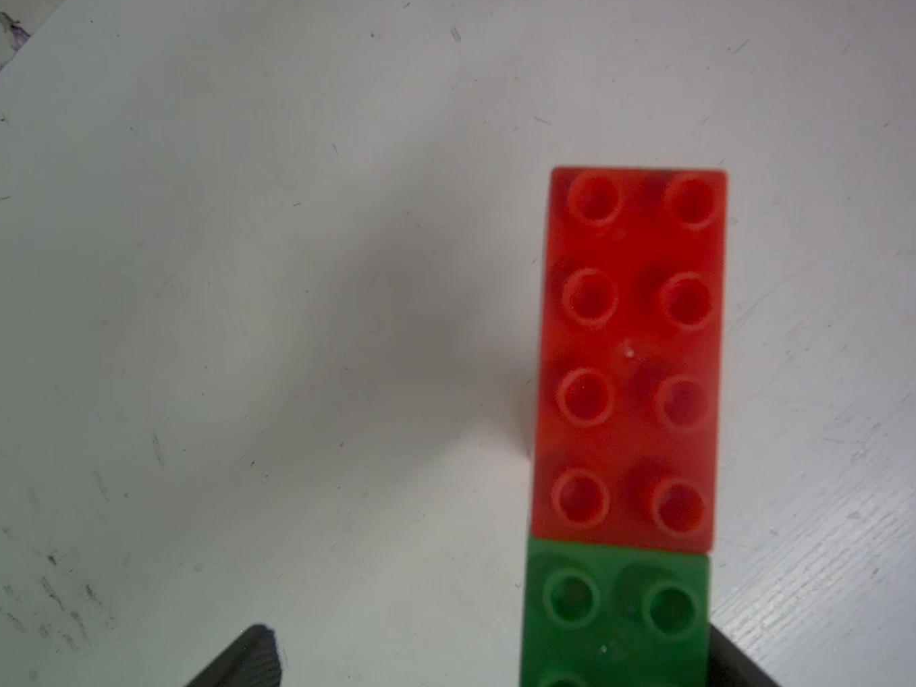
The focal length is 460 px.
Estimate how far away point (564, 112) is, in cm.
22.1
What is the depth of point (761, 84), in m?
0.211
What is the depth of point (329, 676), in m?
0.219
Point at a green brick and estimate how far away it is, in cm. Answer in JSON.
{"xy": [616, 605], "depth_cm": 7.5}
